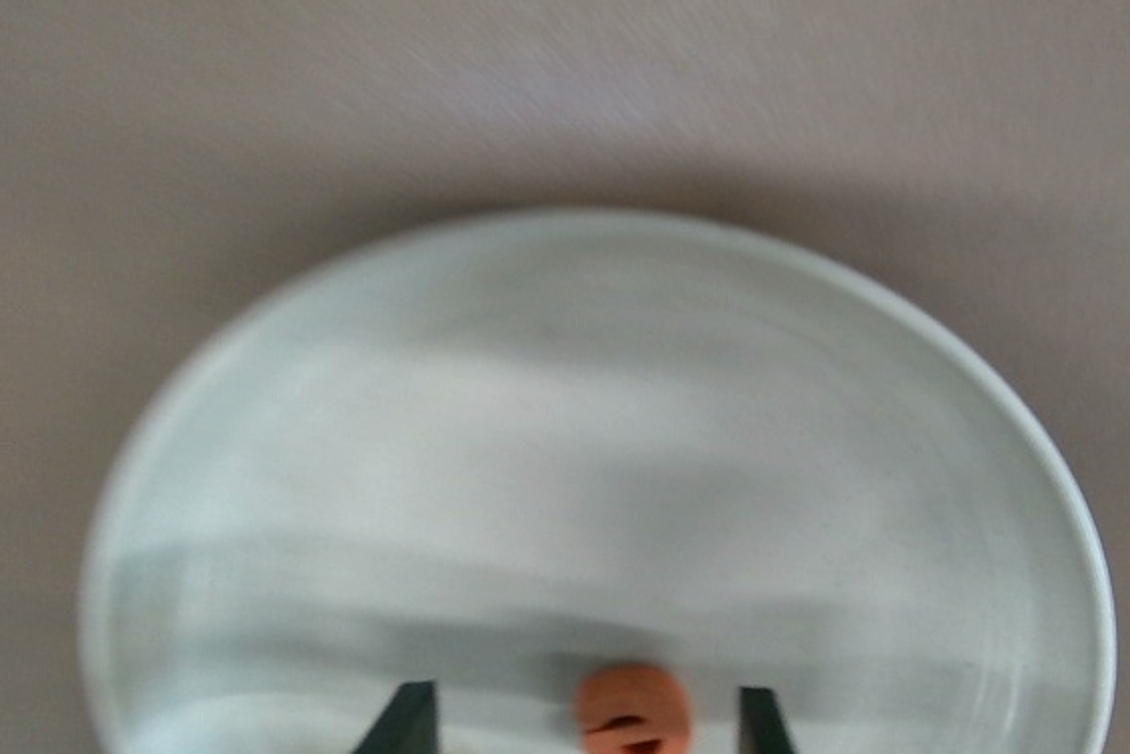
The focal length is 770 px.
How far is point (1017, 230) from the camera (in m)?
0.143
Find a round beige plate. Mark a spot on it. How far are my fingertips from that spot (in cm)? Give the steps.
Where the fingertips would meet: at (591, 722), depth: about 16.4 cm
Round beige plate: at (957, 561), depth: about 15.8 cm
Forward = object depth - fingertip depth = 15.8 - 16.4 = -0.6 cm
Right of the fingertips: about 7.6 cm
Down from the fingertips: about -3.5 cm
Straight-line distance = sqrt(forward^2 + right^2 + down^2) = sqrt((-0.6)^2 + 7.6^2 + (-3.5)^2) = 8.4 cm
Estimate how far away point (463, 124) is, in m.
0.138
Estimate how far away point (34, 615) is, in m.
0.176
